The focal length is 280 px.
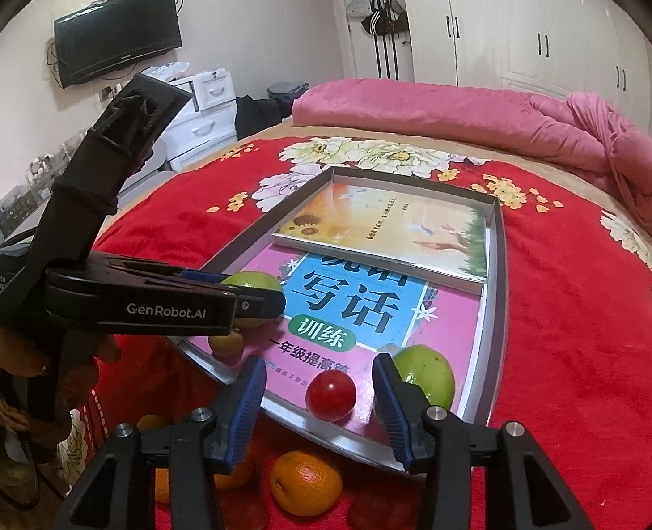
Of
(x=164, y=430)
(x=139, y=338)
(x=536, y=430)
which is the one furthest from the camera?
(x=139, y=338)

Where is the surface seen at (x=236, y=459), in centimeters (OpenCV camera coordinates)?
(-2.6, 5.5, 6.1)

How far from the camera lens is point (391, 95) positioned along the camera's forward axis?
65.1cm

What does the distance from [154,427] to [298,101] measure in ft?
2.911

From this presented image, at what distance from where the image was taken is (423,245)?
0.239 metres

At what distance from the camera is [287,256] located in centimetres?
26.4

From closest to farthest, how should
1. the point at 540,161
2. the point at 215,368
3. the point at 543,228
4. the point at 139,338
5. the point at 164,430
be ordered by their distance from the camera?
the point at 164,430 → the point at 215,368 → the point at 139,338 → the point at 543,228 → the point at 540,161

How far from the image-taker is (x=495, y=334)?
0.152 meters

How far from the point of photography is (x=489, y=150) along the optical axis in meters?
0.520

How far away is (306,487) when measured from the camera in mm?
95

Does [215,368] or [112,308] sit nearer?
[112,308]

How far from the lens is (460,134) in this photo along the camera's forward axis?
1.799 feet

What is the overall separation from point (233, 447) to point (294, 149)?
0.524m

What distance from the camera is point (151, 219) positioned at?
1.187 ft

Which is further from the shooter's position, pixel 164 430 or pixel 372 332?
pixel 372 332

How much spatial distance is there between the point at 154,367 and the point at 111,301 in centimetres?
14.0

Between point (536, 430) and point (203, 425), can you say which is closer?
point (203, 425)

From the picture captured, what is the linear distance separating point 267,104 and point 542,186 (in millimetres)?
1632

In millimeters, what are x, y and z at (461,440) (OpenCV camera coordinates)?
(38, 47, 57)

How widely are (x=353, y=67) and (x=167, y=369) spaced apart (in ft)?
11.758

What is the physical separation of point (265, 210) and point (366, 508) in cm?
31.4

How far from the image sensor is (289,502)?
0.307ft

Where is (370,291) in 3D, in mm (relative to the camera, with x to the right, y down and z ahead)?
(35, 21, 215)
